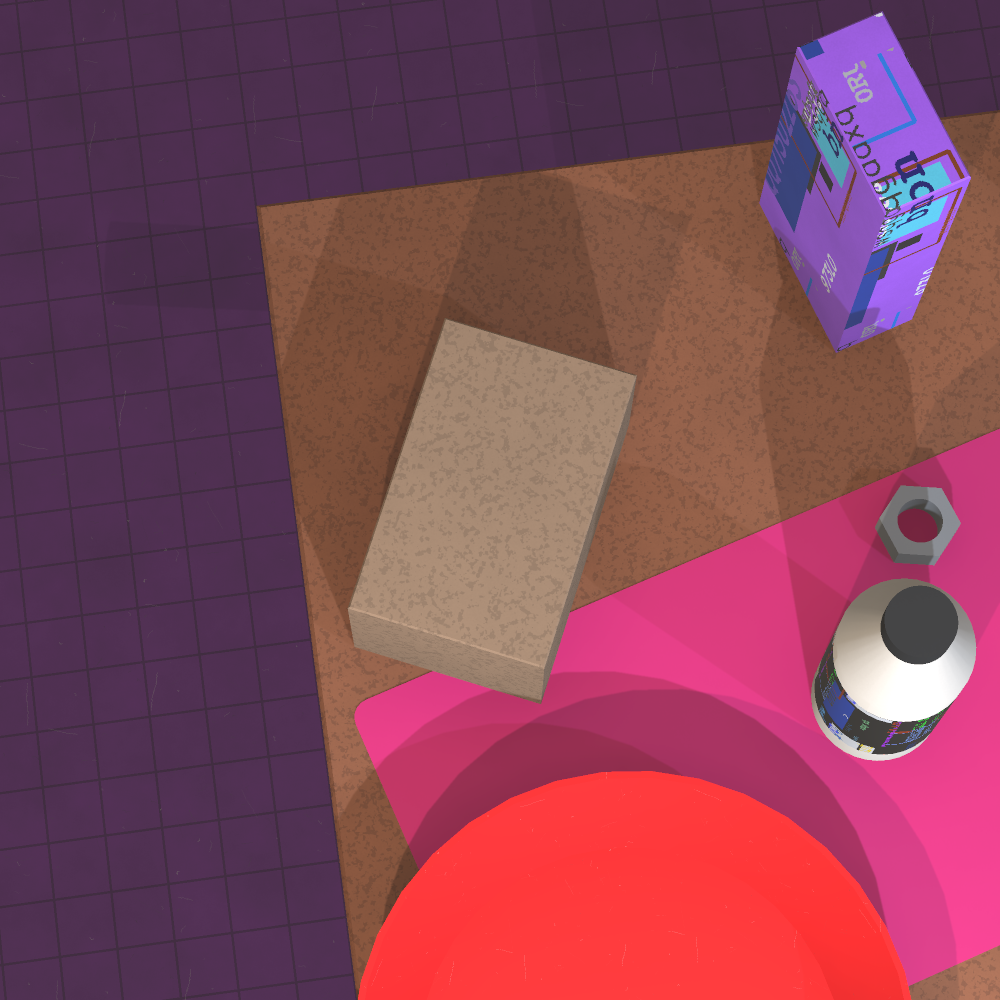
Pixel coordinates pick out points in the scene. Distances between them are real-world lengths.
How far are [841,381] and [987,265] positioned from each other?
0.091 meters

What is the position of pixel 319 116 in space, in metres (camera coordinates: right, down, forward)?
(-0.135, -0.286, 2.287)

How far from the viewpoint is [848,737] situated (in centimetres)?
135.0

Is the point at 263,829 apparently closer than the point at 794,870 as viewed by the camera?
No

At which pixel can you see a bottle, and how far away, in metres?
(892, 669), 1.260 metres

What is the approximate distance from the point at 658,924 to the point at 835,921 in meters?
0.079

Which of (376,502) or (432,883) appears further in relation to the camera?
(376,502)

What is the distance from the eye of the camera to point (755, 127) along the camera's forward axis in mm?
2287

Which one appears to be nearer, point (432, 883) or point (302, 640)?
point (432, 883)

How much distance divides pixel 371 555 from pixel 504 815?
0.126m

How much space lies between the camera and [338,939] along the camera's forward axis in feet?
6.967

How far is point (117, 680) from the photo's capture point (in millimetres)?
2172

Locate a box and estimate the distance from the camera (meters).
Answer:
[861, 181], 1.267 meters

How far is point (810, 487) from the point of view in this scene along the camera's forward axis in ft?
4.630

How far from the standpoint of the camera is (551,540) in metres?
1.324

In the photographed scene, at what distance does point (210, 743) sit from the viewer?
85.03 inches

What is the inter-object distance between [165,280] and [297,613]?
0.889 ft

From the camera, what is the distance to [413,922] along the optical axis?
1323 mm

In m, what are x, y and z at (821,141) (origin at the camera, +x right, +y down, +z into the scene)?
(0.136, -0.152, 1.299)
